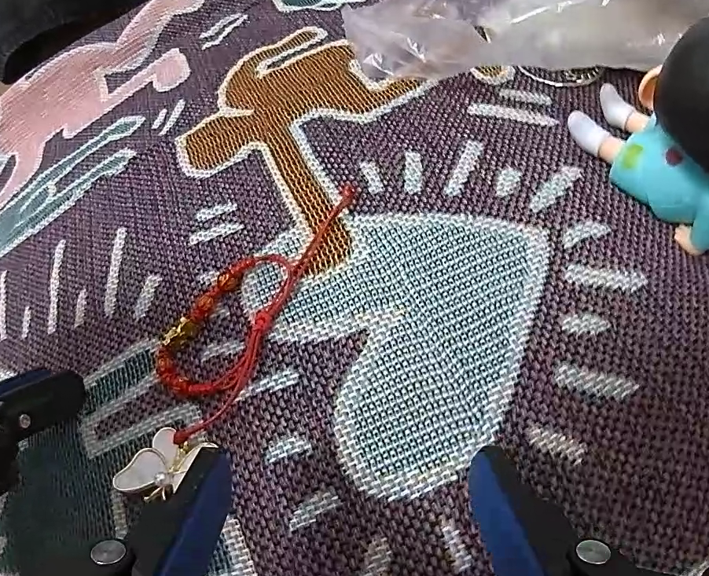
pixel <343, 505> depth value = 0.131m
est. distance pixel <159, 249> to pixel <176, 265> = 0.016m
estimated depth of pixel <670, 321> = 0.134m
